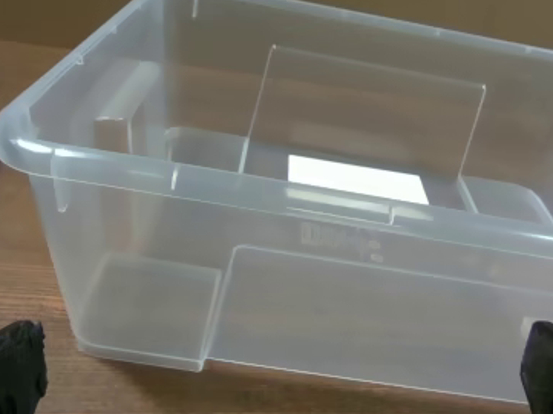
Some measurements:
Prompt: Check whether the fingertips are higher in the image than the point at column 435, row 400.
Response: yes

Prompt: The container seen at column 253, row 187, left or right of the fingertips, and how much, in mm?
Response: left: 12 mm

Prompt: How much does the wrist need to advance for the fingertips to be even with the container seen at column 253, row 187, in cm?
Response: 8.4 cm

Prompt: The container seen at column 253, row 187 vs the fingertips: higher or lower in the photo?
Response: higher

